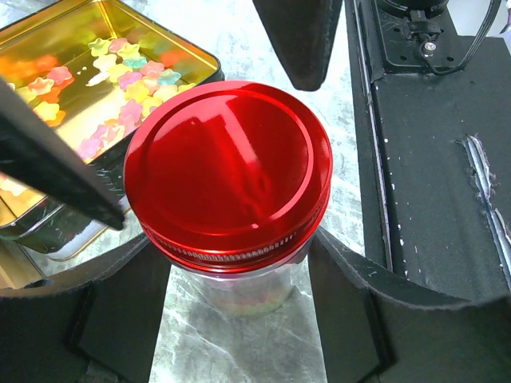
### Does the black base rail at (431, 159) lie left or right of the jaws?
Right

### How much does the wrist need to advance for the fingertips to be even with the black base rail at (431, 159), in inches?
About 3.4 in

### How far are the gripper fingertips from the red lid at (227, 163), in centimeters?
About 6.5 cm

